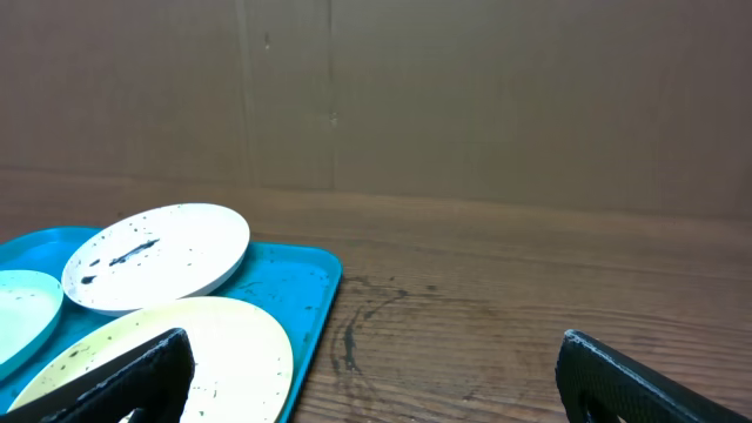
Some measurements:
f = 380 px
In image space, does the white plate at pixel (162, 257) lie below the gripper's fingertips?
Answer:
No
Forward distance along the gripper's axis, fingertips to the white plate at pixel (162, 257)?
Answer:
29.6 centimeters
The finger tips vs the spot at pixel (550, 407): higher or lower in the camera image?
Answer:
Higher
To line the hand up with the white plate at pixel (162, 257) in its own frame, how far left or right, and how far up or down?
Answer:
Left: 24.1 centimeters; down: 15.8 centimeters
